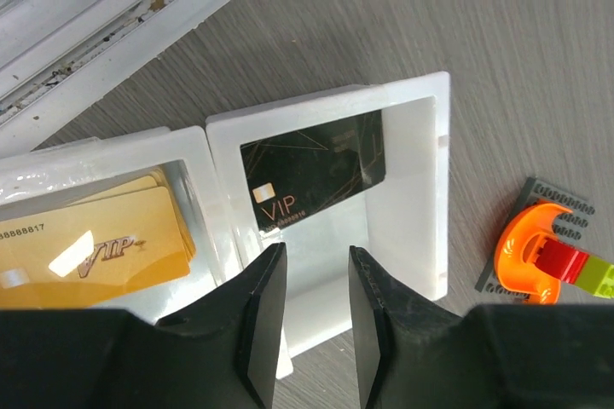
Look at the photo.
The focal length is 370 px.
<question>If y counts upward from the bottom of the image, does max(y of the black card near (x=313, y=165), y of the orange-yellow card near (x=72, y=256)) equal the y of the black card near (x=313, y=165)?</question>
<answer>yes</answer>
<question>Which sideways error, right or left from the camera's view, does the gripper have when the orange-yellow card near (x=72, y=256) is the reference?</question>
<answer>right</answer>
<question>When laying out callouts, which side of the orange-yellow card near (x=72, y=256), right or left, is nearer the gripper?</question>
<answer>right</answer>
